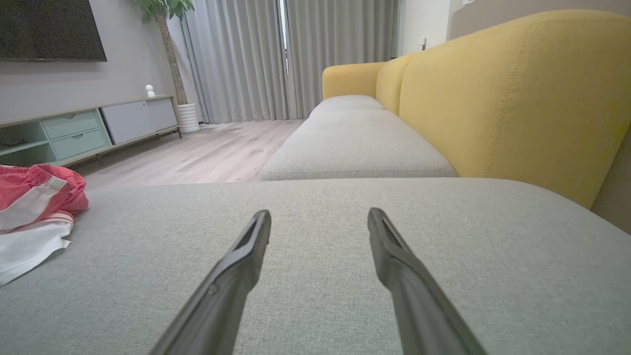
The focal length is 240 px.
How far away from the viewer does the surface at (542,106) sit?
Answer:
roughly 48.7 cm
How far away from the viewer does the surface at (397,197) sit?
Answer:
roughly 39.1 cm
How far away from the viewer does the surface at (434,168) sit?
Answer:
roughly 63.9 cm
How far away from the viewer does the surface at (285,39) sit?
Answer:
roughly 335.5 cm
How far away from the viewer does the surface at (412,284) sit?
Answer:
roughly 7.1 cm
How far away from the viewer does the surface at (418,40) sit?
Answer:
roughly 219.4 cm
